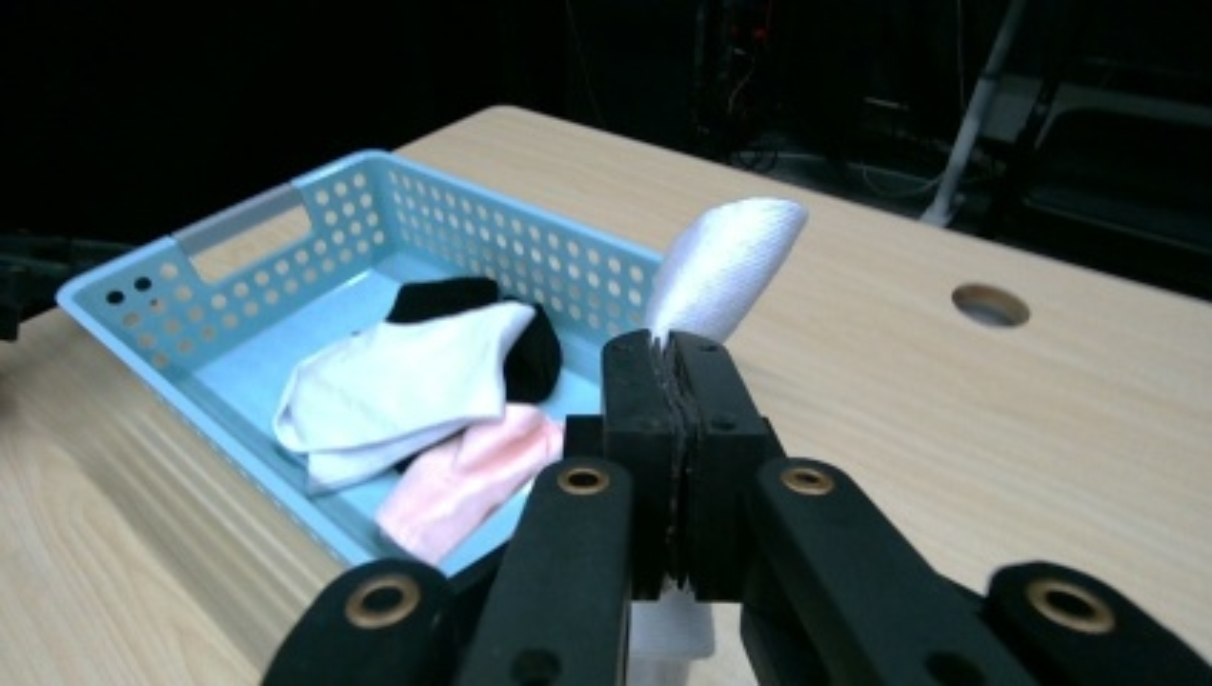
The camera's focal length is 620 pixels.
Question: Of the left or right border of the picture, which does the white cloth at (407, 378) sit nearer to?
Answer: Left

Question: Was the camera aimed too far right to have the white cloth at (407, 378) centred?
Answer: Yes

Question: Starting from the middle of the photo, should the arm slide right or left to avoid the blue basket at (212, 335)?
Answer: Right

